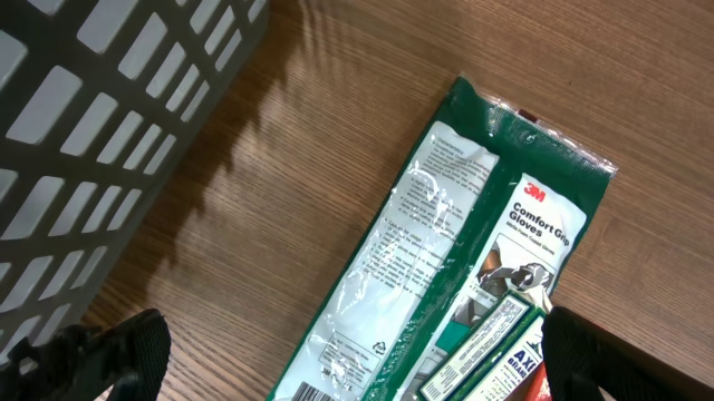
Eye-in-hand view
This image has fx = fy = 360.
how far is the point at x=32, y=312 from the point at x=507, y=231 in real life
0.265 meters
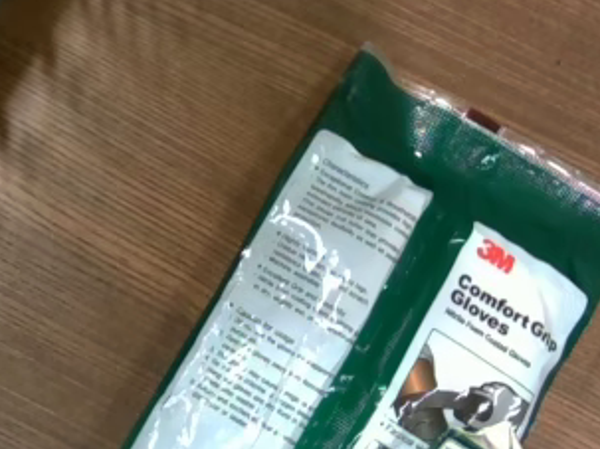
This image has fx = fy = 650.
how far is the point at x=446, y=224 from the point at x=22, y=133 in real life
0.172 meters
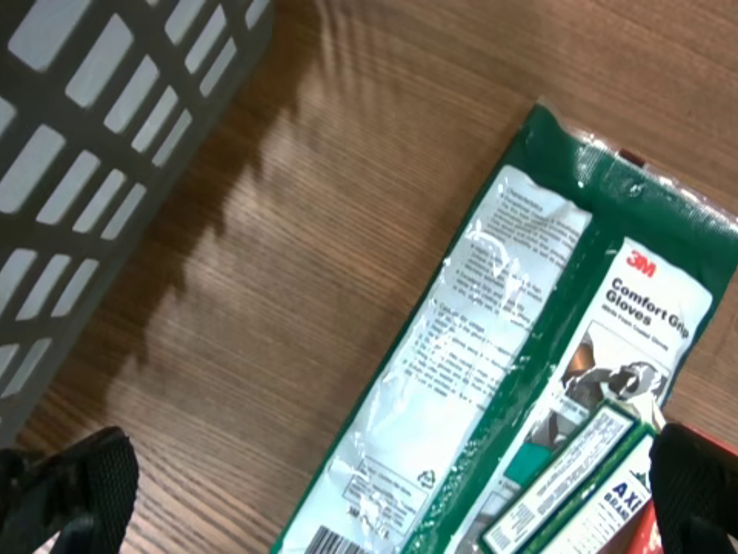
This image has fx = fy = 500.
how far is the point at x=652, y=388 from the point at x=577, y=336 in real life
0.047 meters
